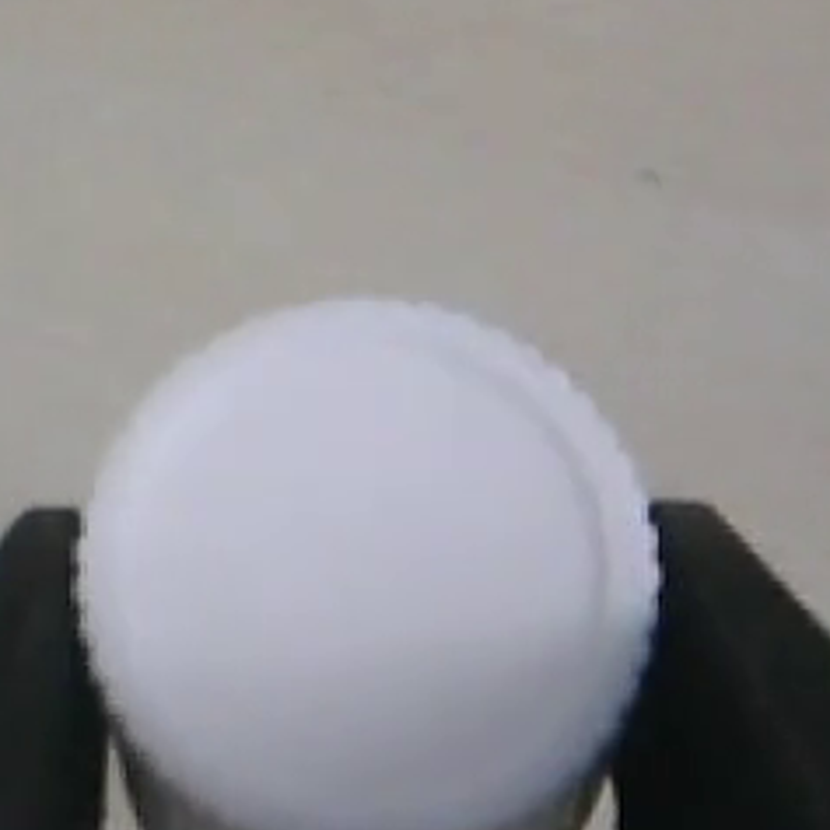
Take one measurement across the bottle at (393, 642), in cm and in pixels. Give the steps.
True size ≈ 3.2 cm
Endpoints: (85, 642), (649, 642)
Size in pixels = 649 − 85 = 564 px
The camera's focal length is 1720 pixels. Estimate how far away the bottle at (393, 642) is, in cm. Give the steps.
Depth = focal length × true size ÷ size in pixels = 1720 × 3.2 ÷ 564 = 9.8 cm
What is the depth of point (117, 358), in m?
0.242
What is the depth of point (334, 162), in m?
0.250
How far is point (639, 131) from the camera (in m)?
0.238
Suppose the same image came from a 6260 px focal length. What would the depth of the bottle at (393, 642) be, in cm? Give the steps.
Depth = focal length × true size ÷ size in pixels = 6260 × 3.2 ÷ 564 = 35.5 cm
